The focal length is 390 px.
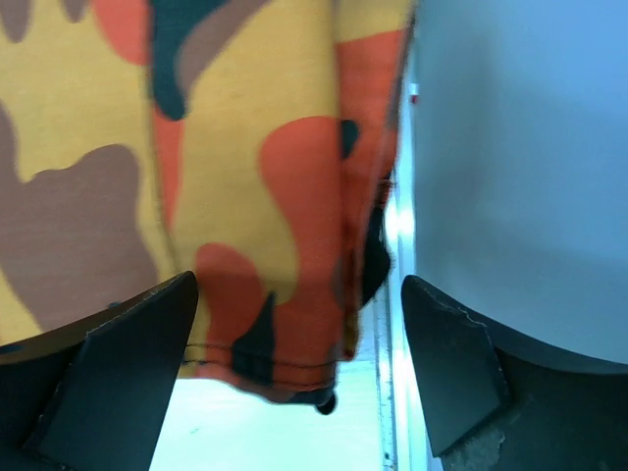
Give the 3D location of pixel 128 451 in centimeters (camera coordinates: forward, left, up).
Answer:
(9.6, 4.7, -5.3)

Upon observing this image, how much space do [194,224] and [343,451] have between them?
0.647ft

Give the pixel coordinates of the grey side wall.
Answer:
(520, 147)

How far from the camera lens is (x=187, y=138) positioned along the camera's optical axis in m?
0.146

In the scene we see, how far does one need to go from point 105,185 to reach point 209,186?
2.14 inches

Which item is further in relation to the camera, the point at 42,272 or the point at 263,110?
the point at 42,272

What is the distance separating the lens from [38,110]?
0.562 feet

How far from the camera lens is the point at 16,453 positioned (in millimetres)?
64

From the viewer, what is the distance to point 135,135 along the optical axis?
157 mm

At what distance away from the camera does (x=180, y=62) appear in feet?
0.473

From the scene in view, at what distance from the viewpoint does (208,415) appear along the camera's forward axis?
0.256 metres

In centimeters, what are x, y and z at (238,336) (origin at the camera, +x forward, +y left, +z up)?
(15.0, 2.9, -3.7)

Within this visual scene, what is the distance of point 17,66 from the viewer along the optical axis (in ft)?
0.565

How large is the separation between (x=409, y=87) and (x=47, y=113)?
205 millimetres

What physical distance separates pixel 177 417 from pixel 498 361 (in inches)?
9.52

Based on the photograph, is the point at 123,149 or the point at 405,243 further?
the point at 405,243

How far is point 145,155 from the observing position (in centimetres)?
15.6

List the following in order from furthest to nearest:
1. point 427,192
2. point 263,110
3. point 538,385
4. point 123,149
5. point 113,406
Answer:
point 427,192 → point 123,149 → point 263,110 → point 113,406 → point 538,385
